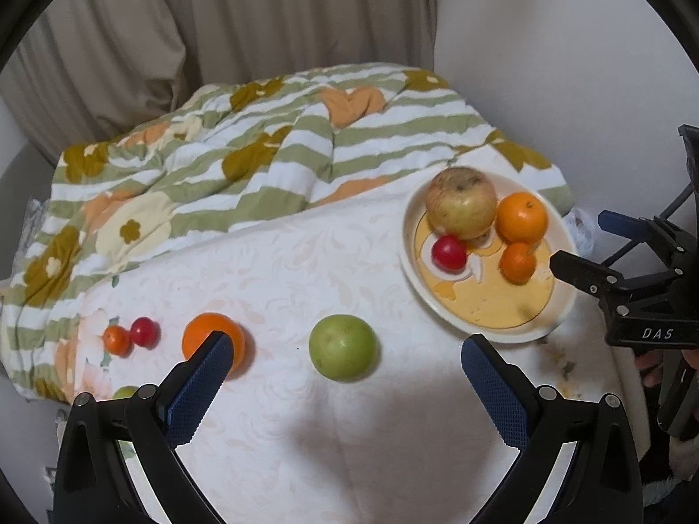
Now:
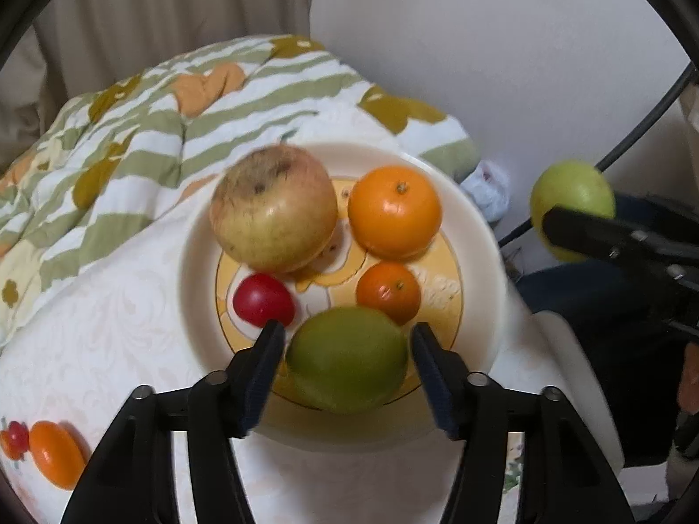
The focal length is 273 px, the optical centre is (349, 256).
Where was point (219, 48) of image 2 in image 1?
[355, 70]
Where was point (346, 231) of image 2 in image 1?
[492, 228]
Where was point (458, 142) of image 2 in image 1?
[558, 188]
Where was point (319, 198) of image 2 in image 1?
[493, 200]
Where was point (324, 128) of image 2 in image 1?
[477, 161]
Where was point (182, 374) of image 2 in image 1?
[378, 294]
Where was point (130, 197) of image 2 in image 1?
[293, 179]
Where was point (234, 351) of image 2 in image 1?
[427, 283]
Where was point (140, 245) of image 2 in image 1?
[346, 208]
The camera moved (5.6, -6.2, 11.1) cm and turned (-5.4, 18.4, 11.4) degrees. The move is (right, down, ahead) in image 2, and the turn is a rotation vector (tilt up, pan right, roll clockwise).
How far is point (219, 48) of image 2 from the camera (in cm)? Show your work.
Same point in image 1: (355, 70)
Lens distortion: too large to triangulate
Estimated depth ≈ 69.0 cm
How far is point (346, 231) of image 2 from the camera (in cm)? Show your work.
Same point in image 1: (492, 228)
Lens distortion: too large to triangulate
Estimated depth ≈ 18.5 cm
